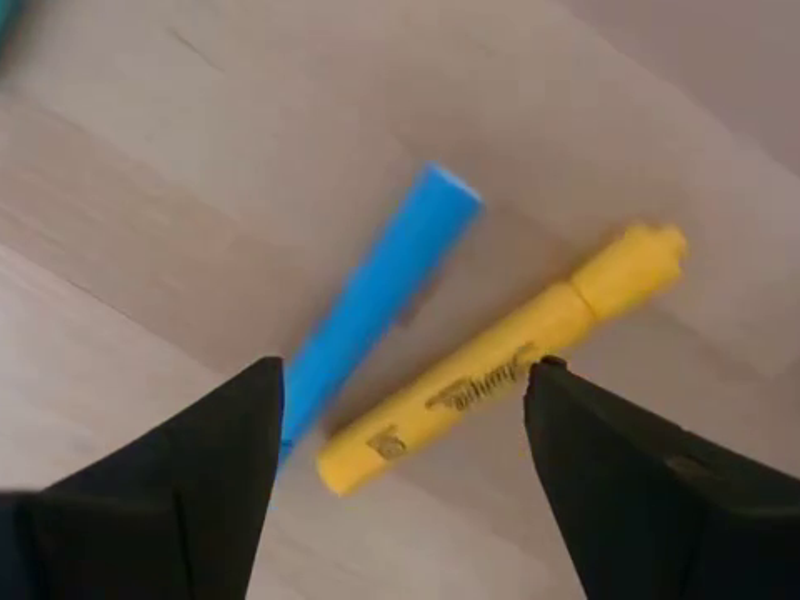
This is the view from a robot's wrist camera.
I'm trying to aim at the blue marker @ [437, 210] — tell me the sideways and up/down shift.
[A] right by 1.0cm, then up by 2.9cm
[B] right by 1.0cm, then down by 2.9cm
A
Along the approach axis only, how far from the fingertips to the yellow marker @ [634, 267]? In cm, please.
3.2cm
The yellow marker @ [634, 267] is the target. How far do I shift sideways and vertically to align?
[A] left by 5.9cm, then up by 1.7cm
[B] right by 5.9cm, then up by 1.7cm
B
